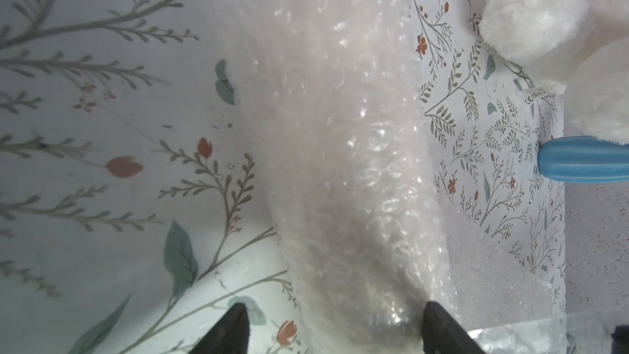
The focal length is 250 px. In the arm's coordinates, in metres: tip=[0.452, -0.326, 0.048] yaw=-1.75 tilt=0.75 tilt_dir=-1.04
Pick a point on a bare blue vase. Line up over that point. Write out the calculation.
Bare blue vase: pixel (610, 160)
Where the gripper would land: (293, 278)
Gap right in the image ≈ 0.390 m
Gap up in the image ≈ 0.059 m
Image right, in the arm's axes = (cos(yaw), sin(yaw)) = (cos(-1.75), sin(-1.75)) = (-0.178, -0.984)
Image up, in the arm's axes = (-sin(yaw), cos(yaw)) = (0.984, -0.178)
Move = gap right × image right + gap up × image up = 0.390 × (-0.178, -0.984) + 0.059 × (0.984, -0.178) = (-0.011, -0.394) m
Target = tip + move = (0.452, -0.326) + (-0.011, -0.394) = (0.441, -0.720) m
Distance to move = √((-0.011)² + (-0.394)²) = 0.394 m
Lined up before the move (within 0.02 m)? 0.394 ≥ 0.02, so no
